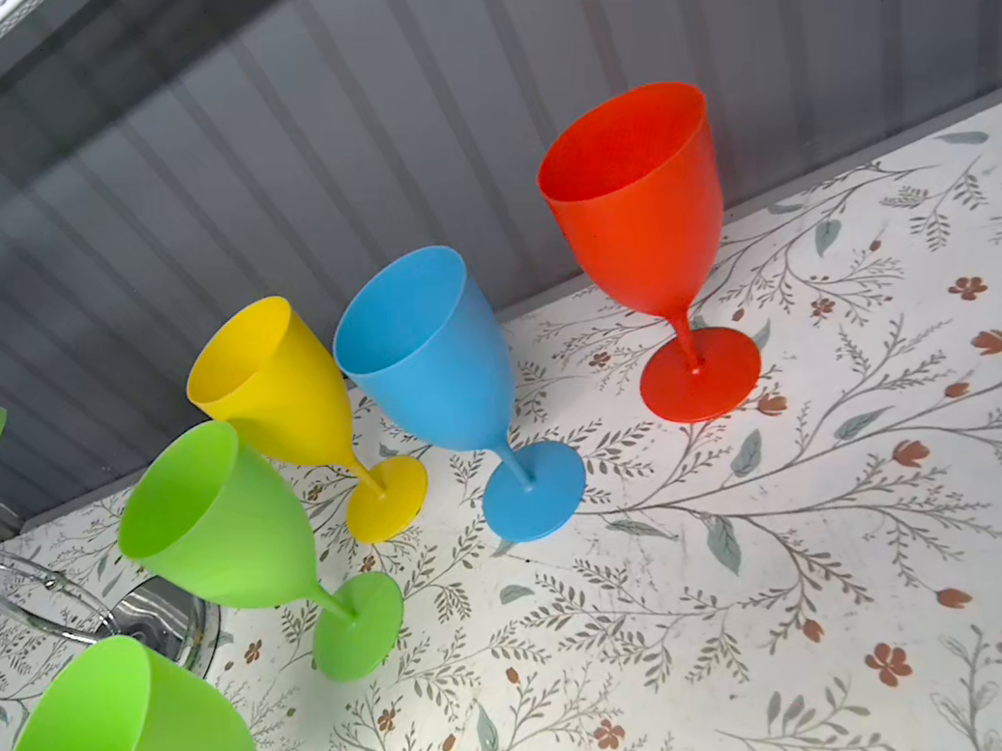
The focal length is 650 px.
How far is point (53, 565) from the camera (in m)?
0.728
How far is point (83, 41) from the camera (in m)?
0.459
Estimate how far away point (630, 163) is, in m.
0.357
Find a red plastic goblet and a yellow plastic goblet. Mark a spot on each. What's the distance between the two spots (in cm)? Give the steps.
Red plastic goblet: pixel (642, 253), depth ≈ 31.8 cm
Yellow plastic goblet: pixel (261, 382), depth ≈ 37.8 cm
Gap in the image plane ≈ 21.0 cm
Depth gap = 37.8 - 31.8 = 6.0 cm
Total distance = √(gap in the image plane² + depth gap²) = √(21.0² + 6.0²) = 21.8 cm
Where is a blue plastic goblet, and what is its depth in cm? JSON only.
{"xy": [416, 370], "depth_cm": 31.0}
